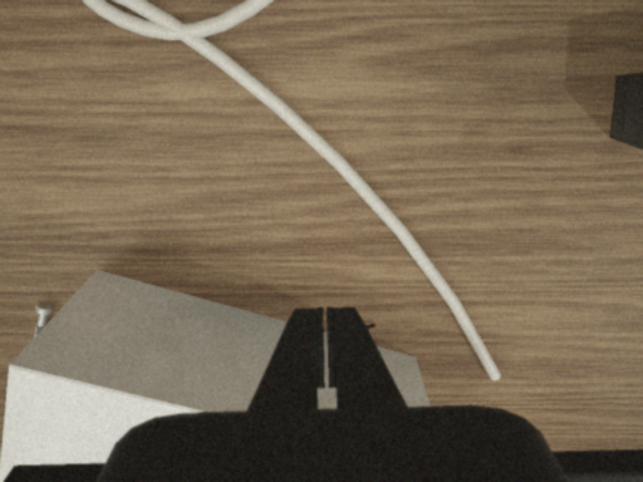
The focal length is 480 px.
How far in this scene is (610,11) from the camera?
22.3cm

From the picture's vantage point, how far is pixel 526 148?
249 mm

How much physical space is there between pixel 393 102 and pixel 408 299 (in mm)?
114

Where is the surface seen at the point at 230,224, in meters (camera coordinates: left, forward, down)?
(0.050, 0.264, -0.009)

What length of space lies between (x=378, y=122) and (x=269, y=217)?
7.7 cm

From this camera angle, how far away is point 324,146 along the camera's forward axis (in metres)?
0.241

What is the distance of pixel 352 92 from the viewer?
237 mm

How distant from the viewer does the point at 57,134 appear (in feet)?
0.799

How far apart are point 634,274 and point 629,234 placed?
1.06 inches

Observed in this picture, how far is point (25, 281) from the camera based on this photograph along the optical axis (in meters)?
0.277

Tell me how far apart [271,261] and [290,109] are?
0.086 m

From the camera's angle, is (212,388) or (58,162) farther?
(58,162)

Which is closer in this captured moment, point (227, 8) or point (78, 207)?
point (227, 8)

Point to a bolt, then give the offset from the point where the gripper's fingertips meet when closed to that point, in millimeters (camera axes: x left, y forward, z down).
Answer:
(43, 314), offset (161, 132, 17)

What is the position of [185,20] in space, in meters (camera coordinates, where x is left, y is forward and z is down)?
(0.063, 0.223, -0.103)

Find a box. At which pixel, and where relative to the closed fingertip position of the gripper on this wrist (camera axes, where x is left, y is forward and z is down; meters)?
[142, 369], offset (0.082, 0.074, 0.033)

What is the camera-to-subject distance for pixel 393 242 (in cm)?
26.9

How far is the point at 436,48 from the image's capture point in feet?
0.751

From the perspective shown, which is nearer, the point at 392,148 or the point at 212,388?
the point at 212,388
